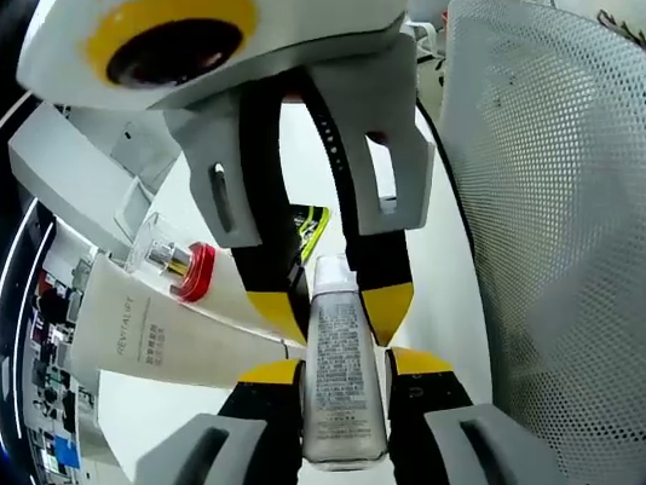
Comparing the white tube located at column 167, row 345 with the printed label located at column 340, row 369, the object at greater depth is the white tube.
The estimated depth of the red-capped perfume bottle located at column 184, row 267 from the camera is 0.142 metres.
Ranking the green-black sachet located at column 309, row 227 and the surface at column 182, row 339 by depth, the farther comes out as the green-black sachet located at column 309, row 227.
